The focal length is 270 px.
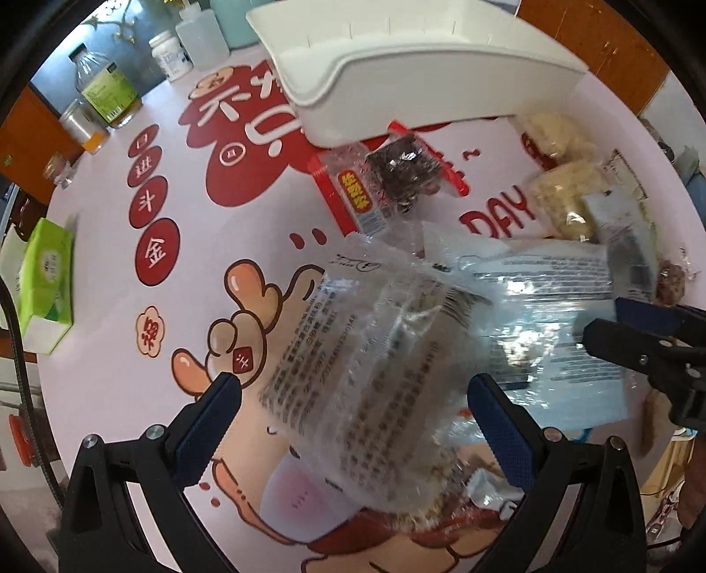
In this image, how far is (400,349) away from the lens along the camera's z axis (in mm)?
99

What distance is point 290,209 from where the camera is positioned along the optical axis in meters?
0.180

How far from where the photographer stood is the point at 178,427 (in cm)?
6.7

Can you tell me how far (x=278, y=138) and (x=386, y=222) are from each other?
12.8 cm

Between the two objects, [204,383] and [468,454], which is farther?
[204,383]

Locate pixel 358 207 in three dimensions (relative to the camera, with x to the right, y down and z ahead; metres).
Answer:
(0.005, -0.059, 0.170)

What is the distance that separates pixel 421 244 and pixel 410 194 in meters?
0.034

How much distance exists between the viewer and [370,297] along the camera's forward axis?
0.368 feet

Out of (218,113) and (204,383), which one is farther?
(218,113)

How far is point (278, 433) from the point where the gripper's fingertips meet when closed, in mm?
66

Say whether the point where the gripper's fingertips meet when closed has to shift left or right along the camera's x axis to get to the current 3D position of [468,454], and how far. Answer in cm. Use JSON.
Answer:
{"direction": "right", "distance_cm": 6.9}

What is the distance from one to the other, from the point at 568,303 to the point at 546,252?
0.105 ft

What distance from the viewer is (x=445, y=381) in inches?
4.09

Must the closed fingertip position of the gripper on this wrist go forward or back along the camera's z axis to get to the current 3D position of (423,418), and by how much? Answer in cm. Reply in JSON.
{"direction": "back", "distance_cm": 3.6}

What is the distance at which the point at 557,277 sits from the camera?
0.116m

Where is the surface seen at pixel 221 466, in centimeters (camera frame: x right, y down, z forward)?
(-8.7, 11.3, 14.1)

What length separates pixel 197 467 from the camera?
66 mm

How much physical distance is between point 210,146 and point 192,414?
0.243 metres

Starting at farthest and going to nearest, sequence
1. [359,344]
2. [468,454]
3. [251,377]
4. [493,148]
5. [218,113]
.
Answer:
[218,113] → [493,148] → [251,377] → [468,454] → [359,344]

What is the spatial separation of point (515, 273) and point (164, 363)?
0.233 meters

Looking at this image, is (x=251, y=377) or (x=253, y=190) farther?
(x=253, y=190)

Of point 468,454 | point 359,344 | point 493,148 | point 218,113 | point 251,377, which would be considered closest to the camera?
point 359,344

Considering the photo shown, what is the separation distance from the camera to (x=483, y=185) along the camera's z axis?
0.177m

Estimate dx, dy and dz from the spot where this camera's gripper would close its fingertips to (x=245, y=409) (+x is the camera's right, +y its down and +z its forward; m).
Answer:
(-0.066, 0.034, 0.020)

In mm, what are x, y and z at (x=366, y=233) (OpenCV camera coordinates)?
(10, -42, 171)

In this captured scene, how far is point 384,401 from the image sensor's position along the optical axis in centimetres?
9.4

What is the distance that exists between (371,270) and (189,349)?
13.6cm
